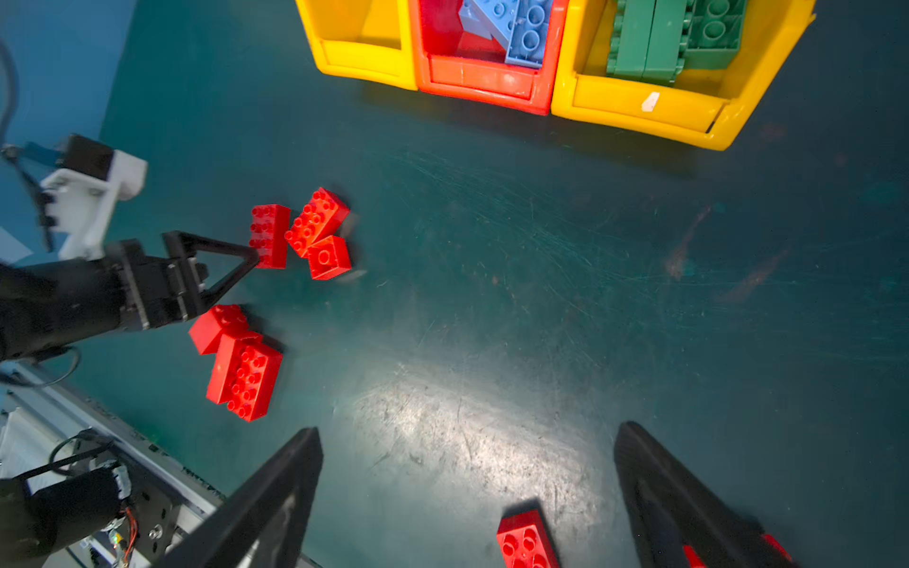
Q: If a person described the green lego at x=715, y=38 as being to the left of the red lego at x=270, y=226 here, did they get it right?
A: no
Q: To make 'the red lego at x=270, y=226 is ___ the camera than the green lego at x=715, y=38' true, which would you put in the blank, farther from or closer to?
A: farther from
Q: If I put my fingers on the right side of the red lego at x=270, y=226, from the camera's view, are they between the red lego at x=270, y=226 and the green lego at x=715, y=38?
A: yes
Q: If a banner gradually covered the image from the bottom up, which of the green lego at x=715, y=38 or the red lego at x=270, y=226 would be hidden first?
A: the red lego
